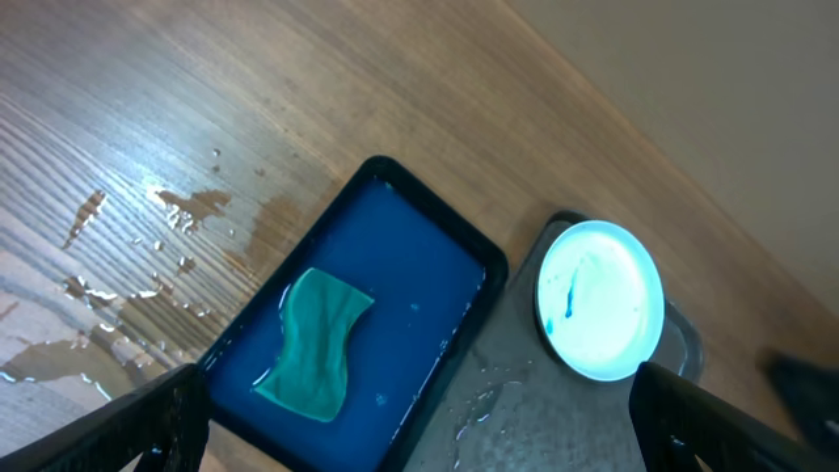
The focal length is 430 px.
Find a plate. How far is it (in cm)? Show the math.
Location: (602, 300)
Edges: (600, 220), (600, 380)
Size in pixels = 380 - 220 = 160 px
Real size ≈ 19.0 cm
Depth = focal length * real size / size in pixels = 430 * 19.0 / 160 = 51.1 cm
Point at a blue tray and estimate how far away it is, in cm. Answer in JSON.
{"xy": [380, 302], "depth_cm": 41.6}
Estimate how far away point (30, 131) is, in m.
0.337
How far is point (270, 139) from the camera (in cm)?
41.3
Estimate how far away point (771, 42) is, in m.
0.468
